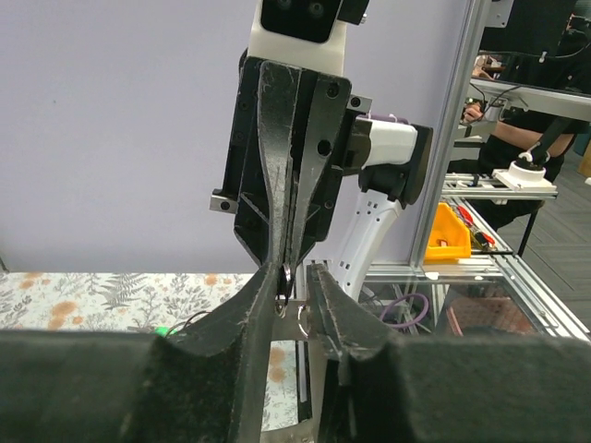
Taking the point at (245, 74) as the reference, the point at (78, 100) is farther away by 49.2 centimetres.
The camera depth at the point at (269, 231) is 17.5 centimetres.
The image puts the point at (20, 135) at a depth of 72.0 centimetres.
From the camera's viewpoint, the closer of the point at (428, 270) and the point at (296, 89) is the point at (296, 89).
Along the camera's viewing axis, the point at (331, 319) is 8.7 centimetres out.
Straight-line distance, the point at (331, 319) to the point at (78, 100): 79.1 centimetres.
